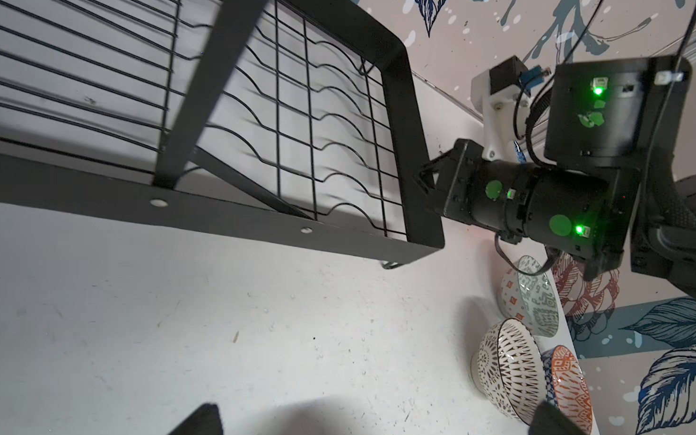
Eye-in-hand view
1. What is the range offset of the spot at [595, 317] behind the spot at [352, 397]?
Estimated 0.361 m.
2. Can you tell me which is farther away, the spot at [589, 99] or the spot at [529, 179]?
The spot at [529, 179] is further away.
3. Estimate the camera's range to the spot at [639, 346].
Maybe 0.575 m.
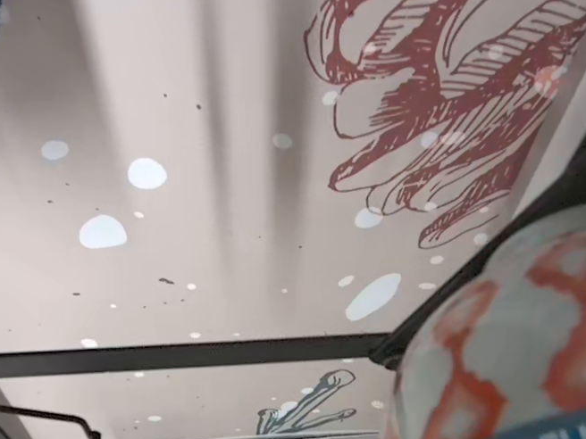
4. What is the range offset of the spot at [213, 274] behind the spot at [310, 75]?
Estimated 0.119 m.
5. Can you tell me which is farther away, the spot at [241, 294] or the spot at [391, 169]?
The spot at [241, 294] is further away.
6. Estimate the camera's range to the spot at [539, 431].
Maybe 0.086 m.
